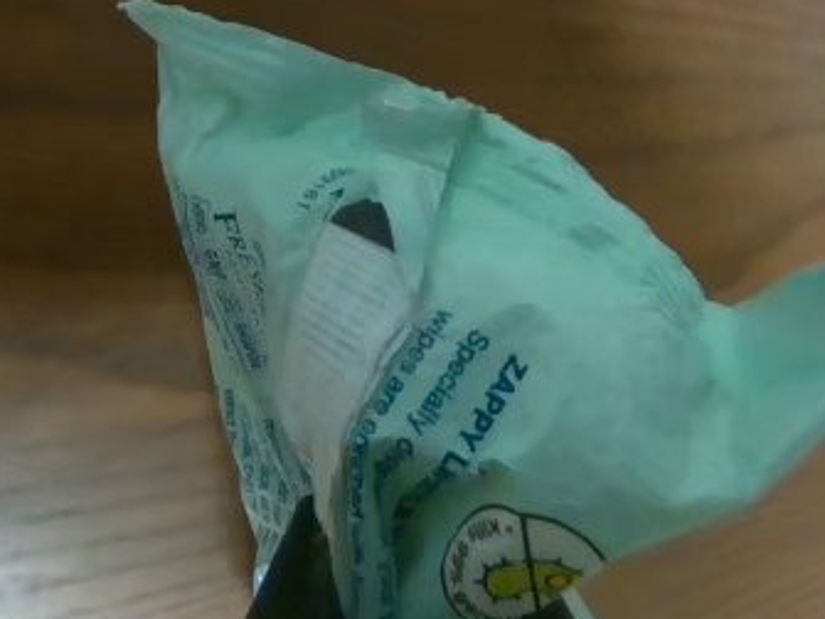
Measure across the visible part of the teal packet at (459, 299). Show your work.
Real size ≈ 4.5 cm
Opposite edges: (337, 585), (530, 136)
Size in the image = sqrt((530 - 337)^2 + (585 - 136)^2) = 489 px
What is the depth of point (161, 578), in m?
0.145
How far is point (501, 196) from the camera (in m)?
0.073
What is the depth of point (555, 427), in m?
0.063
